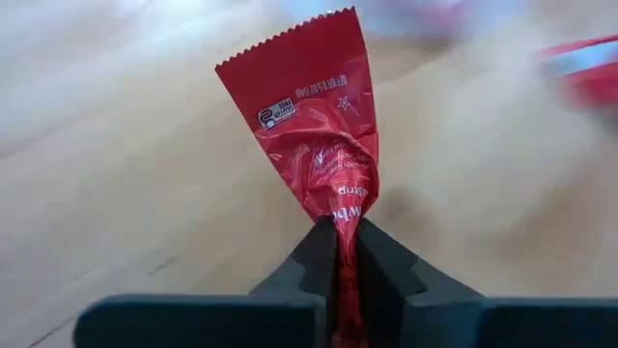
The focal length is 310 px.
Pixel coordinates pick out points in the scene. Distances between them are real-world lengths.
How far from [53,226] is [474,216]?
18.6 centimetres

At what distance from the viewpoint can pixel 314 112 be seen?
0.102 m

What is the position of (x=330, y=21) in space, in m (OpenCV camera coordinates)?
(0.006, -0.046, 0.093)

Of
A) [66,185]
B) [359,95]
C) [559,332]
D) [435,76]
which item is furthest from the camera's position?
[435,76]

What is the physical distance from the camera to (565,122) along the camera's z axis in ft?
0.654

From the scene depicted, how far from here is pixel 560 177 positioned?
180mm

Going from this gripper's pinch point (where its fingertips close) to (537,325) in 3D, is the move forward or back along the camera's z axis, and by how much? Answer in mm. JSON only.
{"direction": "back", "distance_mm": 75}

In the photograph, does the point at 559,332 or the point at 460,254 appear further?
the point at 460,254

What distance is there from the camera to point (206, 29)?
0.168 m

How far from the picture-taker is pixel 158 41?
159 millimetres

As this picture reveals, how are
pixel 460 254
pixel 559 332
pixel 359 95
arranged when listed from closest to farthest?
pixel 559 332
pixel 359 95
pixel 460 254

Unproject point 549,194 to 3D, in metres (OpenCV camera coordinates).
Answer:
(0.134, 0.010, 0.174)

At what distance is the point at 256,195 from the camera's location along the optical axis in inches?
5.46

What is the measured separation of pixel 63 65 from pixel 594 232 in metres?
0.284

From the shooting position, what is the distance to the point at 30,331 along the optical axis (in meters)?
0.104

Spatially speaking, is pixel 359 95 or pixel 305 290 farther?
pixel 359 95

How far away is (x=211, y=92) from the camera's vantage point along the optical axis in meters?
0.154

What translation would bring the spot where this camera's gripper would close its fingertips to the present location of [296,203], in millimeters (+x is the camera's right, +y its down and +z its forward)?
(-17, -7, 30)

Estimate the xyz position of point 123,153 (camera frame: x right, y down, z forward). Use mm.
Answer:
(-81, -10, 134)

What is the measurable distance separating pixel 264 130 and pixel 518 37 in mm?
220

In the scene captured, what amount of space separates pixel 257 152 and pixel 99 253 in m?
0.074

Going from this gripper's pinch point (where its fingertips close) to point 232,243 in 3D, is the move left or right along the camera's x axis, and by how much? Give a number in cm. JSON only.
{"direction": "left", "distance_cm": 4.3}

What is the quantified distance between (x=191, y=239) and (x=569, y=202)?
20.0 centimetres

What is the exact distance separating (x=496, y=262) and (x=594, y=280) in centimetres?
5.6

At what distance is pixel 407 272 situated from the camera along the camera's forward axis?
6.7 centimetres

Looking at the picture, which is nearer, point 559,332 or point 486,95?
point 559,332

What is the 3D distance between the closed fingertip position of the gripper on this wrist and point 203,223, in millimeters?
58
